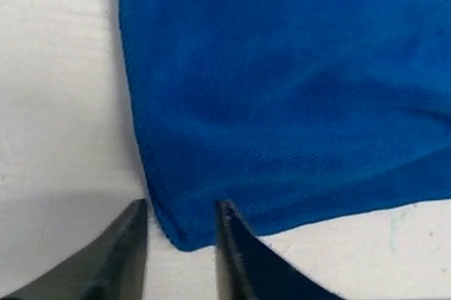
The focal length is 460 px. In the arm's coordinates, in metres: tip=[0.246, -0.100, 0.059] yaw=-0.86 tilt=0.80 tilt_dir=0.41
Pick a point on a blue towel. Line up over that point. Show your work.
Blue towel: pixel (338, 53)
Where the gripper would land: (157, 180)
Error right in the picture ≈ 0.080 m
Error up in the picture ≈ 0.053 m
Picture right, in the arm's axes = (cos(yaw), sin(yaw)) = (cos(-0.86), sin(-0.86)) = (0.652, -0.758)
Picture up, in the arm's axes = (-sin(yaw), cos(yaw)) = (0.758, 0.652)
Move = error right × picture right + error up × picture up = 0.080 × (0.652, -0.758) + 0.053 × (0.758, 0.652) = (0.092, -0.026) m
Goal = tip + move = (0.246, -0.100) + (0.092, -0.026) = (0.338, -0.126) m
Distance to move = √(0.092² + (-0.026)²) = 0.096 m
Lined up already (within 0.02 m)? 0.096 ≥ 0.02, so no
